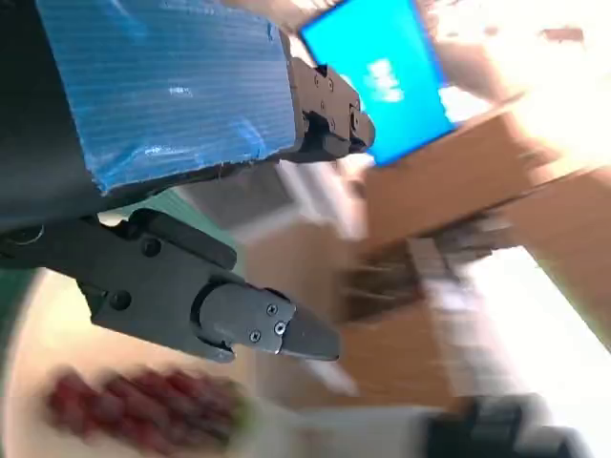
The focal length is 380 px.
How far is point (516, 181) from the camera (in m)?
3.121
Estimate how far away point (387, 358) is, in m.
2.347
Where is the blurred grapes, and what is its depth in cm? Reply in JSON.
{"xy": [144, 411], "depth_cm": 28.7}
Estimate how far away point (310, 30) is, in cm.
115.3
